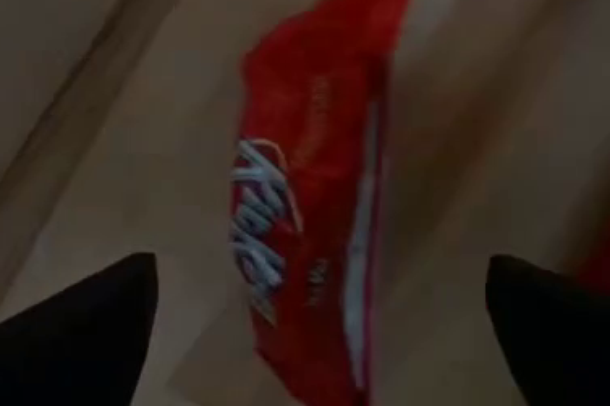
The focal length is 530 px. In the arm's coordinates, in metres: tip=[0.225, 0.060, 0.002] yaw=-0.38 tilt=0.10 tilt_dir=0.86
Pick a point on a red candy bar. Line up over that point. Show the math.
Red candy bar: pixel (319, 186)
Where the gripper would land: (330, 282)
Offset right in the image ≈ -0.004 m
Offset up in the image ≈ 0.024 m
Image right, in the arm's axes = (cos(yaw), sin(yaw)) = (cos(-0.38), sin(-0.38)) = (0.929, -0.371)
Image up, in the arm's axes = (-sin(yaw), cos(yaw)) = (0.371, 0.929)
Move = offset right × image right + offset up × image up = -0.004 × (0.929, -0.371) + 0.024 × (0.371, 0.929) = (0.005, 0.024) m
New position = tip + move = (0.225, 0.060) + (0.005, 0.024) = (0.230, 0.084) m
Length of the move = √(0.005² + 0.024²) = 0.025 m
Already lined up (within 0.02 m)? 0.025 ≥ 0.02, so no
